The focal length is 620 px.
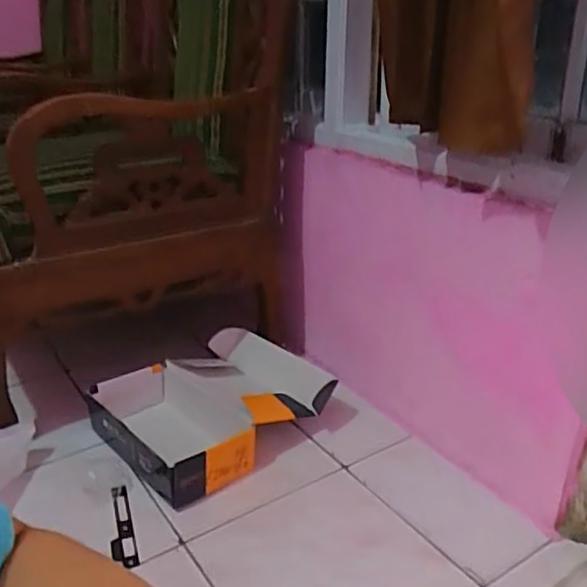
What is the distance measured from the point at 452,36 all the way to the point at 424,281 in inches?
18.78

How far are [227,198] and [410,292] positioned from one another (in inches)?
15.67

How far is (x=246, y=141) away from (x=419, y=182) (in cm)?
31.5

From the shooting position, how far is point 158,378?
1.221m

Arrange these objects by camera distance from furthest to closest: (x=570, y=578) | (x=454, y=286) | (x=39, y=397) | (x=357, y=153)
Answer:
(x=39, y=397)
(x=357, y=153)
(x=454, y=286)
(x=570, y=578)

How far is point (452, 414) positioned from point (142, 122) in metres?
0.784

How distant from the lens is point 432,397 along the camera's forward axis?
1198mm

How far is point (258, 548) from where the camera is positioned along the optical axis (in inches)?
36.68

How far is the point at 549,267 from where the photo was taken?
904 millimetres

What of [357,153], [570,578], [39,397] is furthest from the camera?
[39,397]

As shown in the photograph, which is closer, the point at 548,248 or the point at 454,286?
the point at 548,248

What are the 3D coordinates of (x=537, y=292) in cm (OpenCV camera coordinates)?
(36.4, -0.2, 92.8)

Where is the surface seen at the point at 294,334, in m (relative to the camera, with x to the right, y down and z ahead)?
(0.003, 0.097, 1.480)

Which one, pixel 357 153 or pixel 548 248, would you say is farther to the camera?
pixel 357 153

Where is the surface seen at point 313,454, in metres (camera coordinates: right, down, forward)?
(0.035, 0.285, 1.106)

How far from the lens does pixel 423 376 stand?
4.018 ft

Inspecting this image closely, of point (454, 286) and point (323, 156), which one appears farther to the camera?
point (323, 156)

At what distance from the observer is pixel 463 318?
107.9 centimetres

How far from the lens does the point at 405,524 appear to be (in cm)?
96.7

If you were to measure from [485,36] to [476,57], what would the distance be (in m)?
0.033

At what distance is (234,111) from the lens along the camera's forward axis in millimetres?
1037

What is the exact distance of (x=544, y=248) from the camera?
0.890m

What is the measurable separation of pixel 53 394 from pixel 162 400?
1.046 ft
